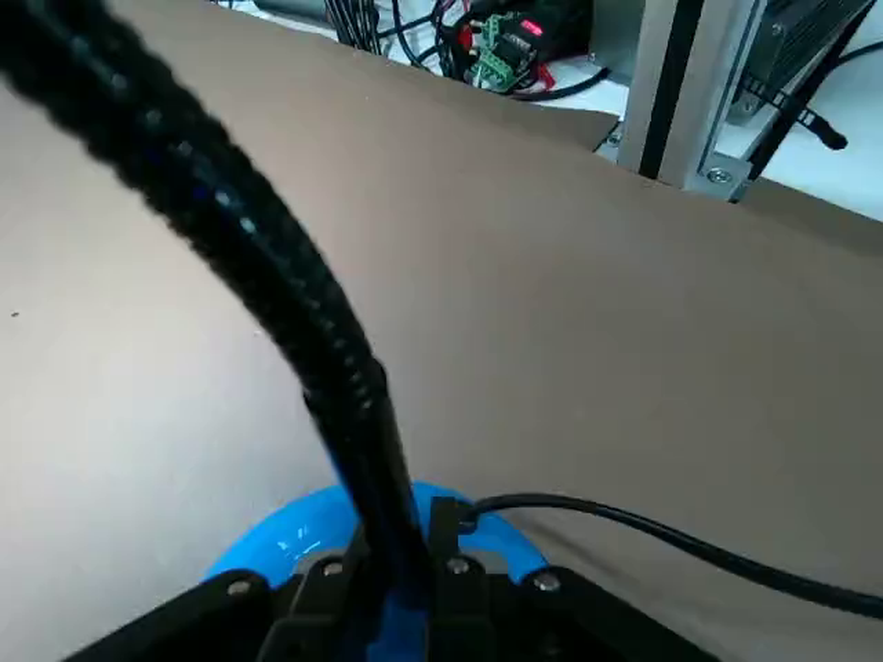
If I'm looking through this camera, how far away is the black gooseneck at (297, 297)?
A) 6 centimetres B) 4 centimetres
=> A
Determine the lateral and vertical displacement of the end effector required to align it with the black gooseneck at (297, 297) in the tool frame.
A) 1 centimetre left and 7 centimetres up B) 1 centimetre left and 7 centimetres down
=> A
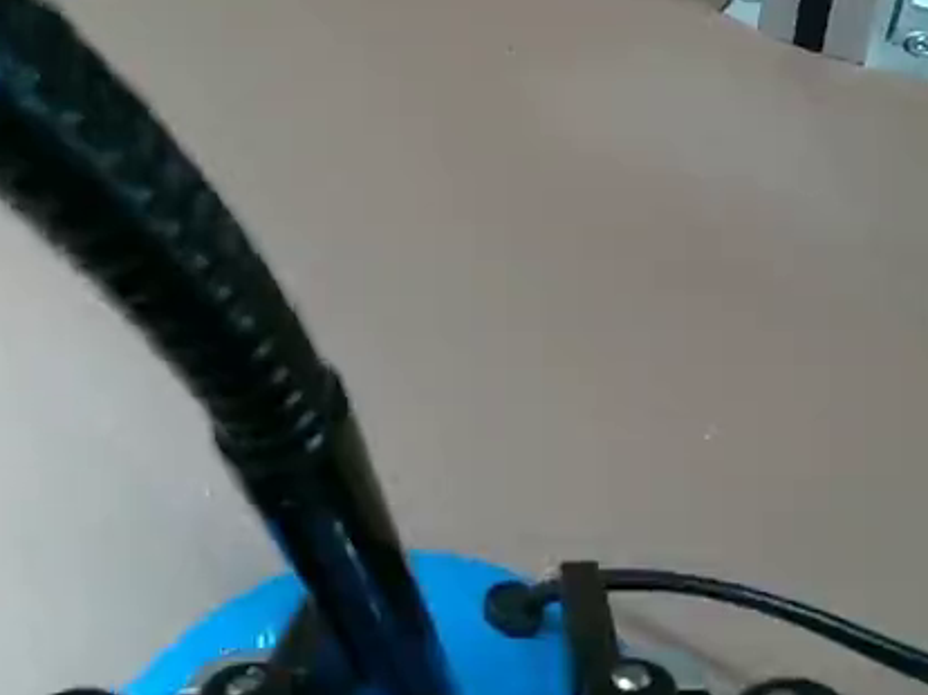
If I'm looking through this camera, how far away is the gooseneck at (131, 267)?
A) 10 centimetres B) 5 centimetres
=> B
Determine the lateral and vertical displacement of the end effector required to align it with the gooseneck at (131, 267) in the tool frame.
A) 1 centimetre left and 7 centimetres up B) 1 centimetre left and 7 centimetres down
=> A
